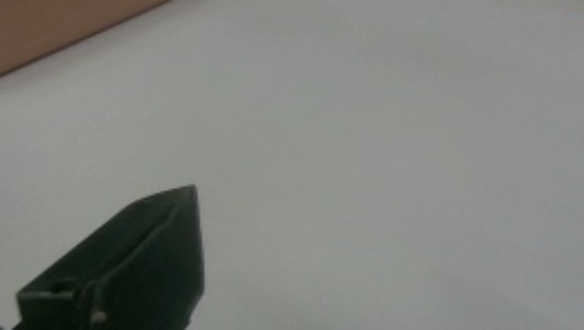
| depth to the basket at [41, 7] | 39.7 cm |
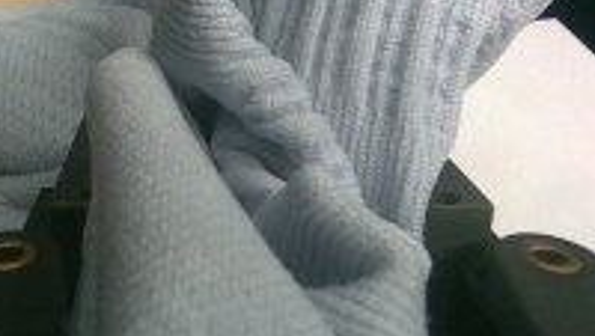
| depth to the ribbed knit at [325, 40] | 8.8 cm |
